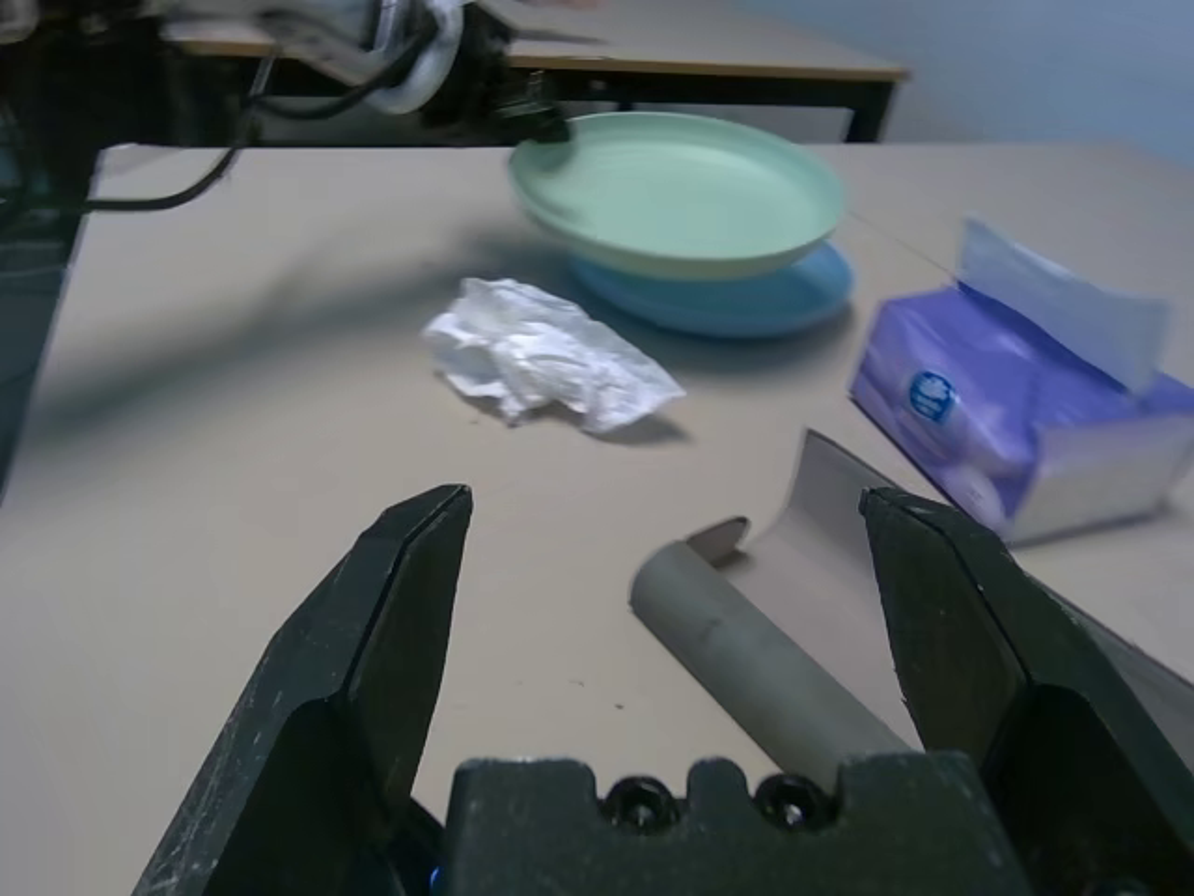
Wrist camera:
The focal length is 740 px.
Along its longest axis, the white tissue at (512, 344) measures 10.0 centimeters.
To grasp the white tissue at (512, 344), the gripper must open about 6.2 centimeters.
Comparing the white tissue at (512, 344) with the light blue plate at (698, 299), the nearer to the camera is the white tissue.
